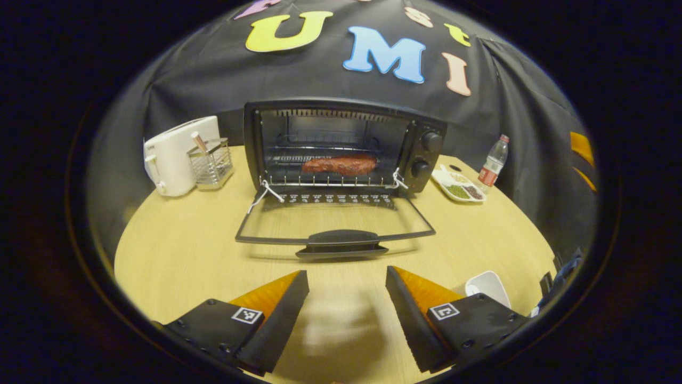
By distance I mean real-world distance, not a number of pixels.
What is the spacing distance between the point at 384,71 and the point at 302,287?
77.2 centimetres

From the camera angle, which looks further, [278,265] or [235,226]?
[235,226]

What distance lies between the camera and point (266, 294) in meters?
0.095

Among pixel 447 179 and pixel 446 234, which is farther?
pixel 447 179

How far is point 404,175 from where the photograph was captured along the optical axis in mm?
320

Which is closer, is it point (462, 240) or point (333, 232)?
point (333, 232)

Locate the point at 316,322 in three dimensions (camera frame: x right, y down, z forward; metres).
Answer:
(-0.029, 0.166, 0.140)

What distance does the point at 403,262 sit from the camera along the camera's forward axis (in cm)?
22.6

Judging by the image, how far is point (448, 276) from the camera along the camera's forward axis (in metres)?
0.200

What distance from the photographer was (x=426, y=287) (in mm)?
97

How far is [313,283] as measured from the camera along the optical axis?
18.8 cm

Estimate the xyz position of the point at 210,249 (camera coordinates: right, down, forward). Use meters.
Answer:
(-0.209, 0.100, 0.198)

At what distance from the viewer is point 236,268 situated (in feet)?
0.607

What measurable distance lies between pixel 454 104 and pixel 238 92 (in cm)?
95.5

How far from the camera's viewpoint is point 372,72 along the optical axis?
0.491m

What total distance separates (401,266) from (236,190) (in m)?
0.373

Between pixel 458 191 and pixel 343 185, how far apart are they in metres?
0.333
